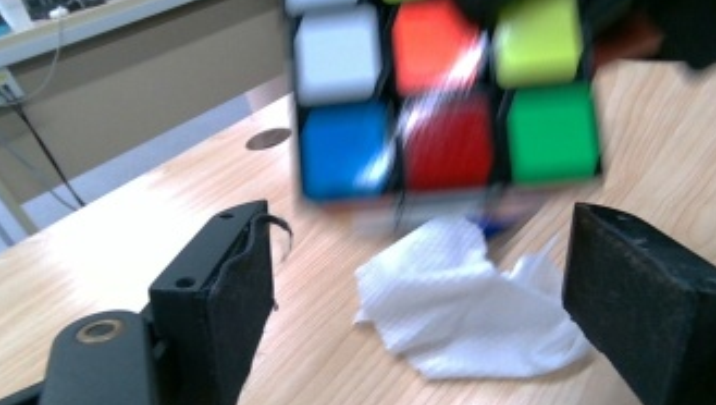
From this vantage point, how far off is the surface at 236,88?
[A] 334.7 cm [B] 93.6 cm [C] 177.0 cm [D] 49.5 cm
[C]
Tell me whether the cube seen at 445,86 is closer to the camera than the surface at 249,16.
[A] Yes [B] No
[A]
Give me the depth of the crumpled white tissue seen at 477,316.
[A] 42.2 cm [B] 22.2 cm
[B]
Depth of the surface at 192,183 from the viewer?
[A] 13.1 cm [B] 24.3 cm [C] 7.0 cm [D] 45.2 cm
[D]
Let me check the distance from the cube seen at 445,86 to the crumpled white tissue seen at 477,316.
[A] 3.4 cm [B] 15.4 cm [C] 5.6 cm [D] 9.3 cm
[B]
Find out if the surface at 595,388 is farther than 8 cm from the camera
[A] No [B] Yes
[B]
